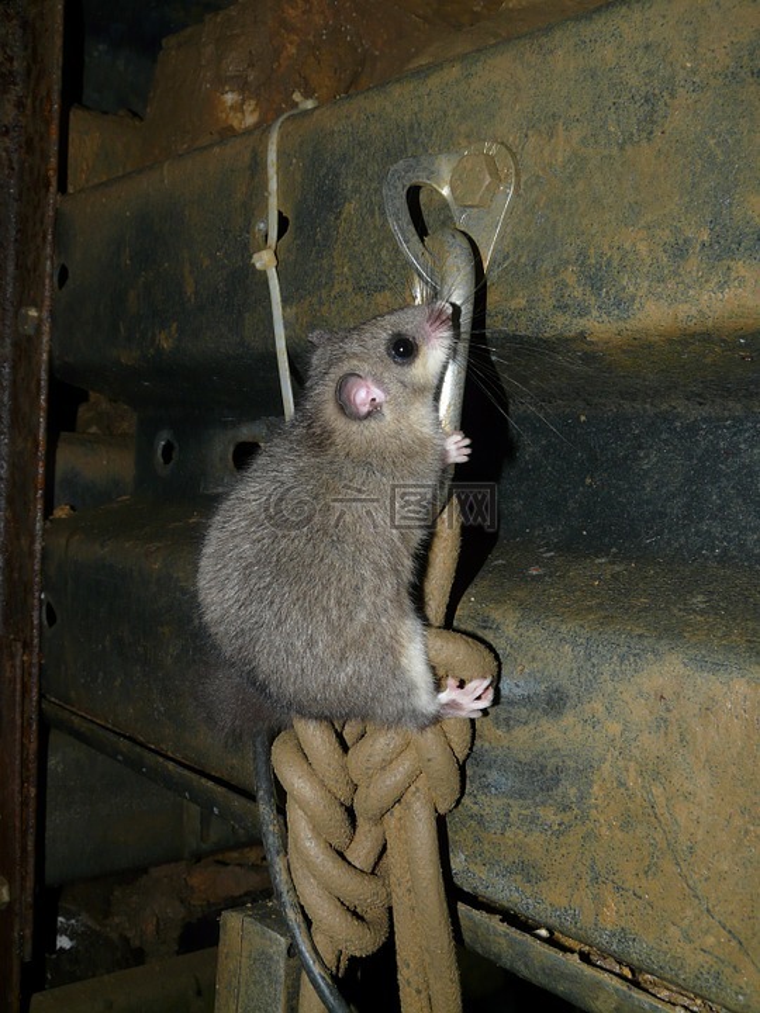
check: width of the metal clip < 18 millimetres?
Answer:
No.
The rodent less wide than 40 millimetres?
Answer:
No.
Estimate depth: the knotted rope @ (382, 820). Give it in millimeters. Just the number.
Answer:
402
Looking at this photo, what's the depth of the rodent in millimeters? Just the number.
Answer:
446
